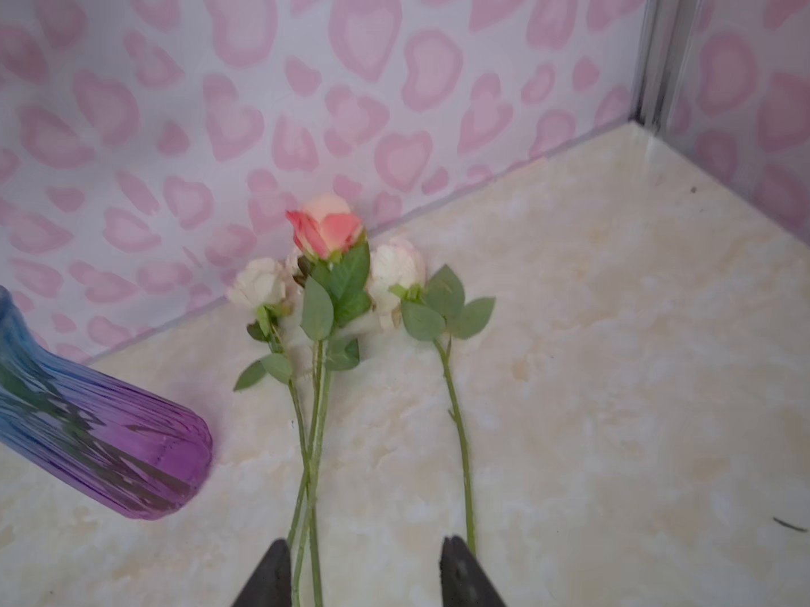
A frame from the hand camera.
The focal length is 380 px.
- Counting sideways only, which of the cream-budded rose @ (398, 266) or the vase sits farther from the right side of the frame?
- The vase
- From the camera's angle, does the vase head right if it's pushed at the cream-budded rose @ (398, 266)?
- Yes
